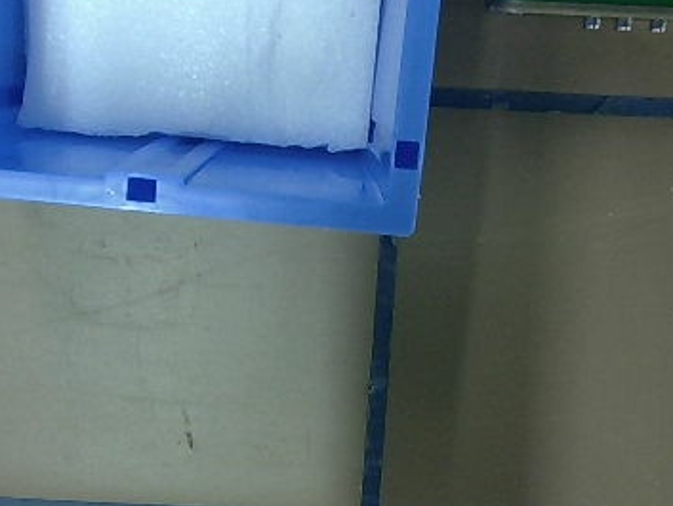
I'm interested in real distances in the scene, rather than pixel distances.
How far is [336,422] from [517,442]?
0.328ft

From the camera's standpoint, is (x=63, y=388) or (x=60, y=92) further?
(x=63, y=388)

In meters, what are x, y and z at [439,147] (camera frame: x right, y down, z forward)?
(0.053, -0.054, 0.455)

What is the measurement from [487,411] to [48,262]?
0.248 metres

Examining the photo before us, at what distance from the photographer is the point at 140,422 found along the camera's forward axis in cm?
48.0

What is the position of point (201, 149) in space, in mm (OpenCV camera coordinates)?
(-61, -46, 397)

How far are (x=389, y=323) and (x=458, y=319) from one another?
37mm

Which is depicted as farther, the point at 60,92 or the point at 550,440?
the point at 550,440

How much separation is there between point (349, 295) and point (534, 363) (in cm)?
10.7

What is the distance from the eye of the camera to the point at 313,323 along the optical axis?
18.58 inches

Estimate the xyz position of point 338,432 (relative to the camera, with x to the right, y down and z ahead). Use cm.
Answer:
(0.1, 9.8, 48.5)

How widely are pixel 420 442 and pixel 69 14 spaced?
0.285 metres

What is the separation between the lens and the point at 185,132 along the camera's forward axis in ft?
1.365

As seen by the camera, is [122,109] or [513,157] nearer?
[122,109]

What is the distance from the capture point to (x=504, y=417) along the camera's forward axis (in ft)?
1.593

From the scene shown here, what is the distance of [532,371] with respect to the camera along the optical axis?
0.481 metres

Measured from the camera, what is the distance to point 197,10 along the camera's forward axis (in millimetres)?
405

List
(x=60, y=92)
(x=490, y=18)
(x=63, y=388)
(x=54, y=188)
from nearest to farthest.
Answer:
(x=54, y=188) < (x=60, y=92) < (x=490, y=18) < (x=63, y=388)

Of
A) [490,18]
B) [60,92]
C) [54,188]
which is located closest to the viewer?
[54,188]

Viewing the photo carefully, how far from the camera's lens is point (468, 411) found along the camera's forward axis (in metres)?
0.485

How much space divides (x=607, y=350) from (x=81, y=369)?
283 millimetres

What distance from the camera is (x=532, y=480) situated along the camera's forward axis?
0.494 m

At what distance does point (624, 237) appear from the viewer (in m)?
0.468
